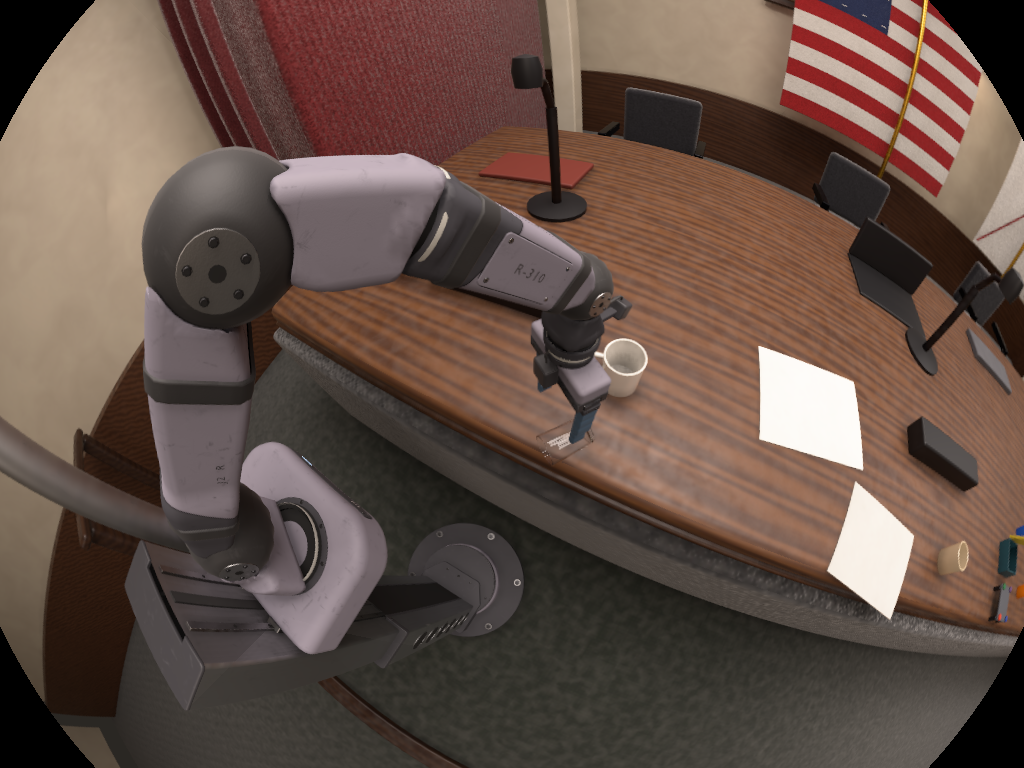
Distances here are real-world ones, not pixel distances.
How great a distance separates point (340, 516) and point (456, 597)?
0.904 m

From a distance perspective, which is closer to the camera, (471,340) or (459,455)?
(459,455)

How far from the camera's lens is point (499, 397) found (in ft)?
2.453

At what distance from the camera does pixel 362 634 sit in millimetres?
420

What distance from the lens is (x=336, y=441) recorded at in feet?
5.318

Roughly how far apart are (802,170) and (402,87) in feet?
13.434

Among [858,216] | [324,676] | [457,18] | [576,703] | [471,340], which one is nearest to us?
[324,676]

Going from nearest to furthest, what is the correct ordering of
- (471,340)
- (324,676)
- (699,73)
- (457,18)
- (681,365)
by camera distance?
(324,676) → (681,365) → (471,340) → (457,18) → (699,73)

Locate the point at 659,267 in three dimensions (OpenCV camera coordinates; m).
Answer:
(0.437, -0.345, 0.908)

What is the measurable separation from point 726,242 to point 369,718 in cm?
235.0

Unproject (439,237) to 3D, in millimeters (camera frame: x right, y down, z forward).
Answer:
(-38, -77, 166)

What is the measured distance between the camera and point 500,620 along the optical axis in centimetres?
108.9

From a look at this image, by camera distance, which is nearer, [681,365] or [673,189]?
[681,365]

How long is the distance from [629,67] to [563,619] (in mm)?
4945

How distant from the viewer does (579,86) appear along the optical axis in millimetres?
2632

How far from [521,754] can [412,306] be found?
5.722ft

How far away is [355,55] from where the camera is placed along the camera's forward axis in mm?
945

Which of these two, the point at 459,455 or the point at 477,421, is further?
the point at 459,455

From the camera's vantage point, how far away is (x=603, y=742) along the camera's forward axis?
2.553 ft

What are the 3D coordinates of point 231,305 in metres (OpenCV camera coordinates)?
(-0.120, -0.034, 0.109)

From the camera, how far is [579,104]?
2.812m

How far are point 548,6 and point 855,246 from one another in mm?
3385

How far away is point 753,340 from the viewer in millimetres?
743
